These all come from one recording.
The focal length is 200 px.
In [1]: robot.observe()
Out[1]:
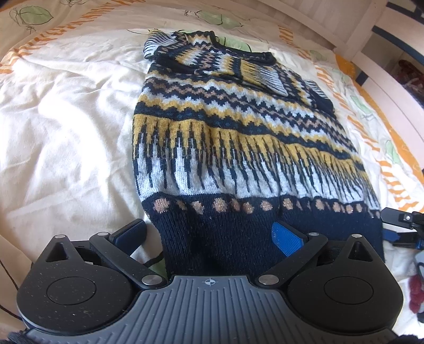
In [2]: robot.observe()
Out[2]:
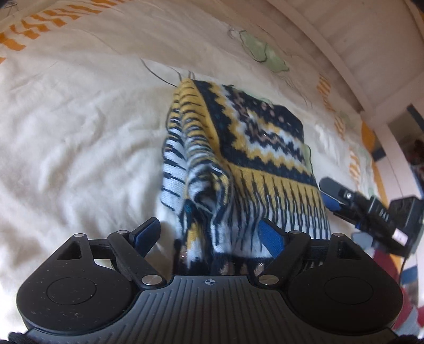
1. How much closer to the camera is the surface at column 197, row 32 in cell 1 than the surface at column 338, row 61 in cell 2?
16.4 inches
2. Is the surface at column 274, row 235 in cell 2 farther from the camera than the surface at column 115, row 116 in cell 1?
no
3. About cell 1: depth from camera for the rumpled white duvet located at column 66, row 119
~5.9 inches
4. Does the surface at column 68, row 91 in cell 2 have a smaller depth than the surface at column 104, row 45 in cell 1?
yes
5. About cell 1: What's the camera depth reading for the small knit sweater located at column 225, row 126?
~8.2 inches
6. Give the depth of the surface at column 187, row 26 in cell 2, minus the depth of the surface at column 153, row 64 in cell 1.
3.9 inches
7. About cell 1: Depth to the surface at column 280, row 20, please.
~36.2 inches
